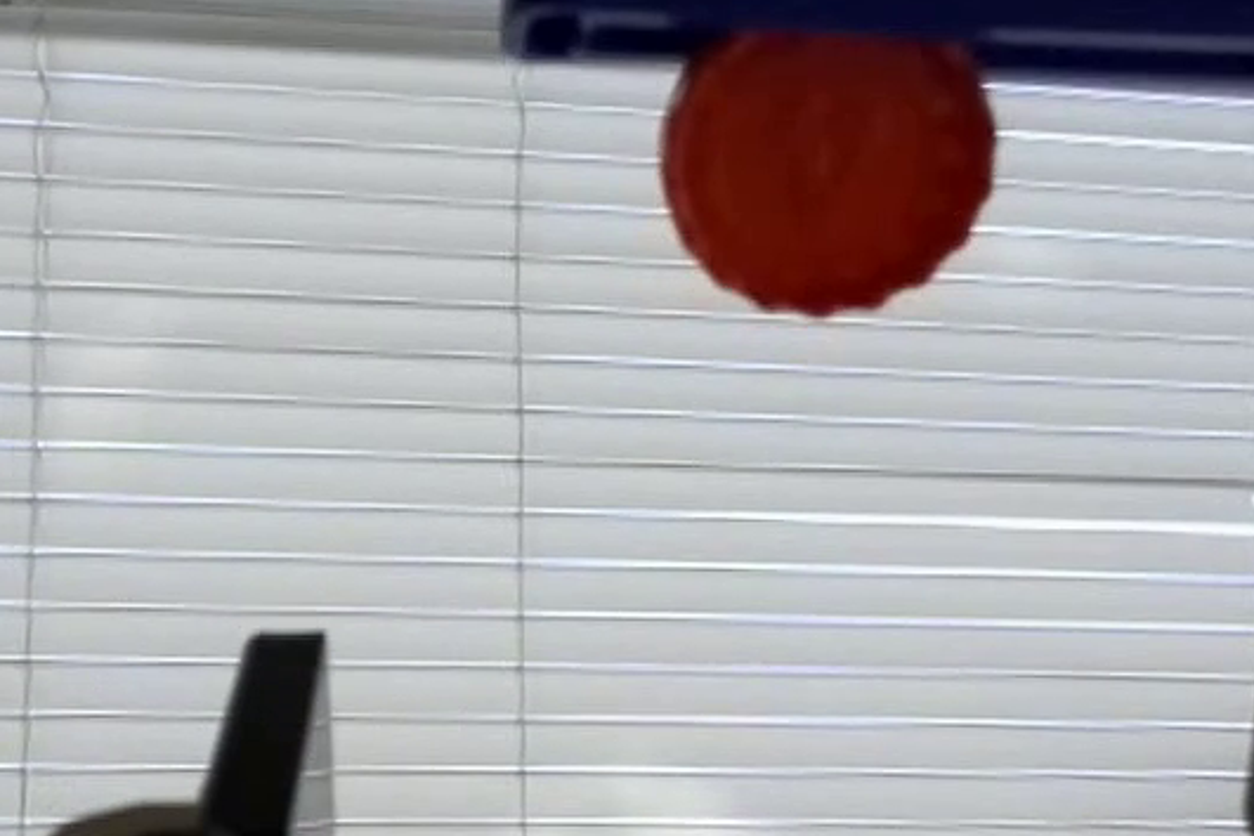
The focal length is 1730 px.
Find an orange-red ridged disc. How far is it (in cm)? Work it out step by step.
Position in the image: (830, 131)
Edges: (662, 165), (990, 185)
Span in the image = √((990 − 662)² + (185 − 165)²) = 329 px
Real span ≈ 3.1 cm
Distance from the camera = focal length × real span ÷ span in the image = 1730 × 3.1 ÷ 329 = 16.3 cm
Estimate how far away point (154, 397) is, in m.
0.690
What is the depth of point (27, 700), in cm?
67.7
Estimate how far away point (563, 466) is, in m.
0.712
